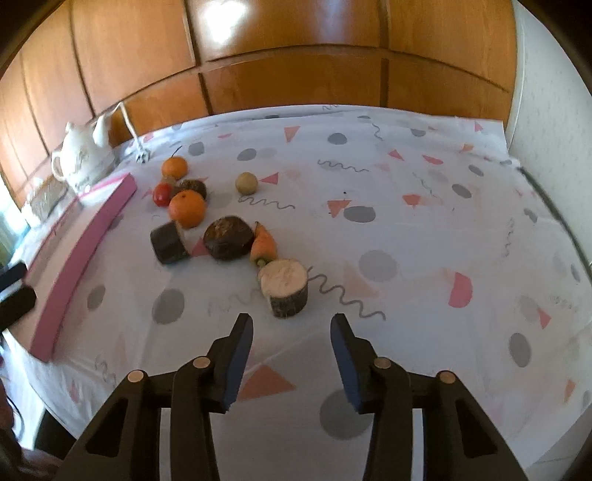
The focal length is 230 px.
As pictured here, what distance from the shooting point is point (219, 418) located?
0.339 ft

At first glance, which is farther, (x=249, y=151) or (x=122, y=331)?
(x=249, y=151)

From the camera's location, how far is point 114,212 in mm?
243

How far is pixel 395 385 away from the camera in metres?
0.061

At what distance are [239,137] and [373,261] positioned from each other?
0.282 m

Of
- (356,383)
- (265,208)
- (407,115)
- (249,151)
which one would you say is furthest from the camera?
(407,115)

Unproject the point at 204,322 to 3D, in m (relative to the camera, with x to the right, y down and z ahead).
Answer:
(-0.060, 0.045, 0.146)

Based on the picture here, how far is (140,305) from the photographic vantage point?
15.7cm

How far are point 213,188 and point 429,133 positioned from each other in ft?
1.106

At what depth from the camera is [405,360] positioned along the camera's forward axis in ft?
0.379

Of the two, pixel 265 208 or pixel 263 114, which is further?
pixel 263 114

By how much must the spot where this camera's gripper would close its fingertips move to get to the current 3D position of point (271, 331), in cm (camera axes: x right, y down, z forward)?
(-1.3, 1.0, 1.0)

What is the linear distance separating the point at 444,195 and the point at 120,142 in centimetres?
75.0

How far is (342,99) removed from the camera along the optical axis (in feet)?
1.263

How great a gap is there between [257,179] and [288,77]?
0.290 meters

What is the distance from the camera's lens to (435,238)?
0.577ft

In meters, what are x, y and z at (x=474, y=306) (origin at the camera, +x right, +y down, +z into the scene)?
(0.140, 0.037, 0.128)

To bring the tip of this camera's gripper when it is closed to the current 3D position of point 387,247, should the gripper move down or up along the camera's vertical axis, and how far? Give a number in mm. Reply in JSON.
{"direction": "up", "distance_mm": 45}

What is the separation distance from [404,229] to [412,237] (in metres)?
0.011

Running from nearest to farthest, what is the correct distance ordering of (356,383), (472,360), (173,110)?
(356,383) < (472,360) < (173,110)

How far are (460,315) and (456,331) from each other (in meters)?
0.015

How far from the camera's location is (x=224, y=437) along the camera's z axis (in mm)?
96

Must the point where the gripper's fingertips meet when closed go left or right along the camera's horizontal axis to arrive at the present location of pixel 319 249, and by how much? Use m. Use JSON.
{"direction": "right", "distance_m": 0.022}

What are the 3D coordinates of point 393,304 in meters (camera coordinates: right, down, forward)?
(0.070, 0.031, 0.142)

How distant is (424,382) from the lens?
6.3cm

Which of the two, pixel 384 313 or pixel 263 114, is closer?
pixel 384 313

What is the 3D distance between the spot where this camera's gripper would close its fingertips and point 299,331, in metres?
0.013
